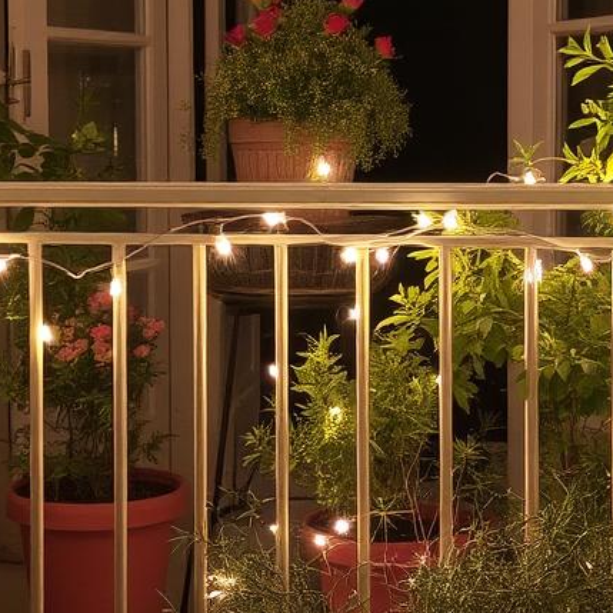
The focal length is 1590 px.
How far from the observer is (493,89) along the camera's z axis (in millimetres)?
5374

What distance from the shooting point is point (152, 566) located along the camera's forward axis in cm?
317

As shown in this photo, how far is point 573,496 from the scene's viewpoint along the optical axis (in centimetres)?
211

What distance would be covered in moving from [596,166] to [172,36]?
1748 mm

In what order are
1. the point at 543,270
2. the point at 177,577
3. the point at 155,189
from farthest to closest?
the point at 177,577
the point at 543,270
the point at 155,189

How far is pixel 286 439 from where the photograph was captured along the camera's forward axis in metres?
2.51

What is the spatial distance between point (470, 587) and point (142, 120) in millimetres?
2261

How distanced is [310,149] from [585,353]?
84 cm

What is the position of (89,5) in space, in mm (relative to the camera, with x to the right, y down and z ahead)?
(-528, -732, 3855)

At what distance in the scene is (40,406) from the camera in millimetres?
2558

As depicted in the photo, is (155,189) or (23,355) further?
(23,355)

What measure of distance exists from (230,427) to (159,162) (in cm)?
74

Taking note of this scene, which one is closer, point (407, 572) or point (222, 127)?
point (407, 572)

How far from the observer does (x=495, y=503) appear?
3243 millimetres

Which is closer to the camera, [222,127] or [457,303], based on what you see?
[457,303]

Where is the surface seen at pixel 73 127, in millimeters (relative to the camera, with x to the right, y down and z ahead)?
(-560, -430, 3839)

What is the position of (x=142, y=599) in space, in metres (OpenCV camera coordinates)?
(-0.32, 0.57, 3.17)

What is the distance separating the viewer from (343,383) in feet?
9.55

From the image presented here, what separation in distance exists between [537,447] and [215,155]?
132 cm

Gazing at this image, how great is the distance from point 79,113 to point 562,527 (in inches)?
82.3

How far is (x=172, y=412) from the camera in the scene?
4103 mm

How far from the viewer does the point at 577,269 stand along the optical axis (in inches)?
111

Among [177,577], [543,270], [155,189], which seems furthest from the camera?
[177,577]
